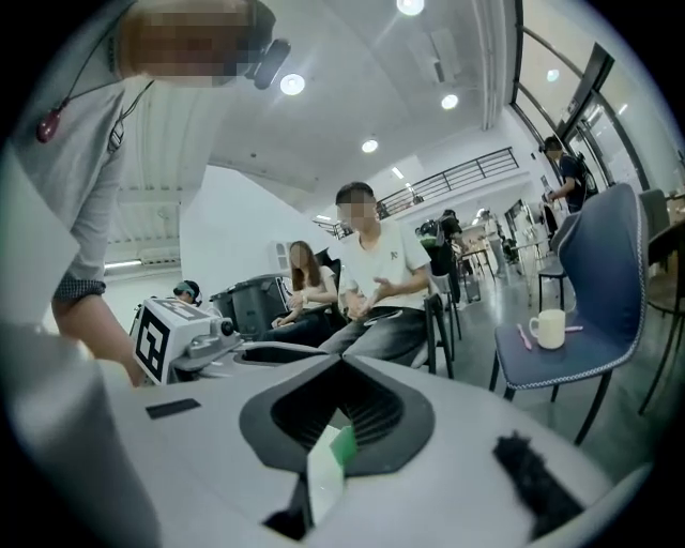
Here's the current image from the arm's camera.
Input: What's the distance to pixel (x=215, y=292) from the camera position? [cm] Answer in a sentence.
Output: Pixel (x=215, y=292) has a depth from the camera of 202.6 centimetres.
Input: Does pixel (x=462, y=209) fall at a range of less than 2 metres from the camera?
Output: No.
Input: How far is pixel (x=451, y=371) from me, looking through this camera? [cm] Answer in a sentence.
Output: Measured from the camera, pixel (x=451, y=371) is 67.1 centimetres away.
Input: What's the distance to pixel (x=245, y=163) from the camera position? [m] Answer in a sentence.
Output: Pixel (x=245, y=163) is at a depth of 4.525 metres.
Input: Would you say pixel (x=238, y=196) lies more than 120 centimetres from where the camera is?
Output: Yes.
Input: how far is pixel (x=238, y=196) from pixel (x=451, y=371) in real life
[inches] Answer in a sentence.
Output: Between pixel (x=451, y=371) and pixel (x=238, y=196), the distance is 154.4 inches.
